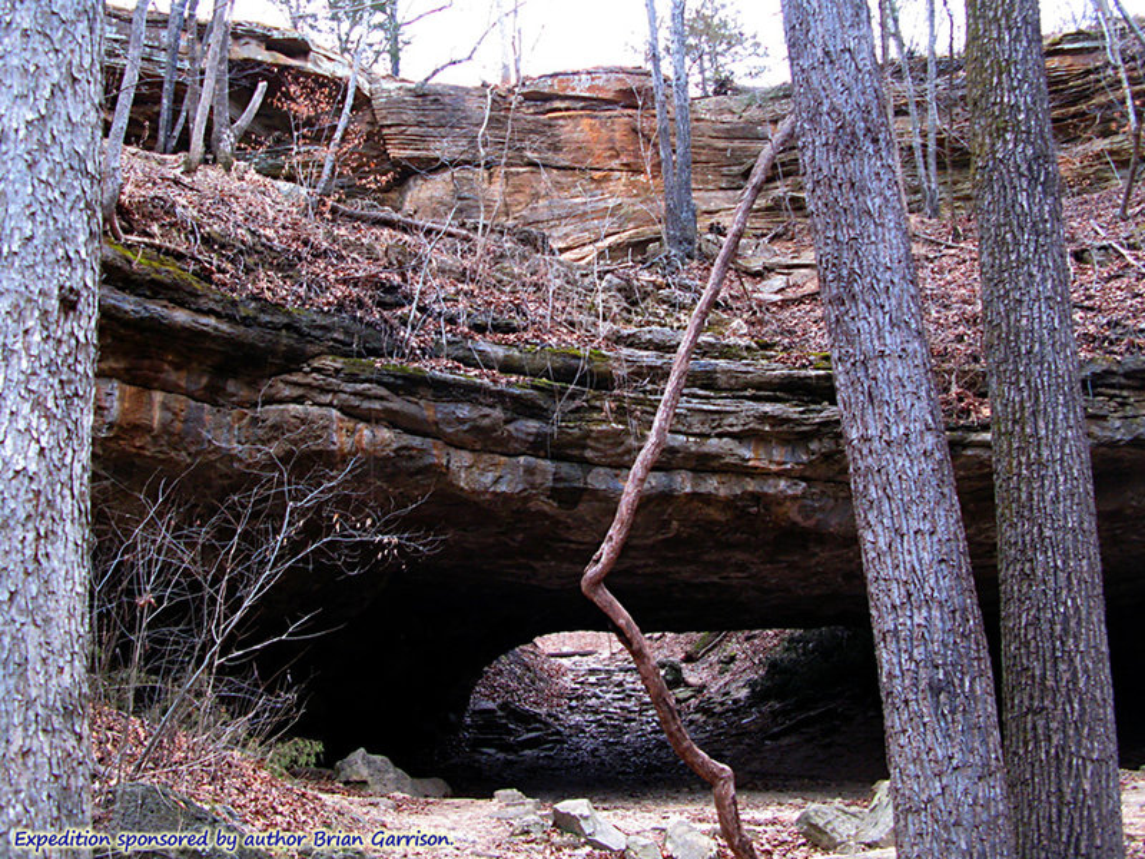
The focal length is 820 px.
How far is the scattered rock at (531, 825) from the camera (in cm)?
629.5
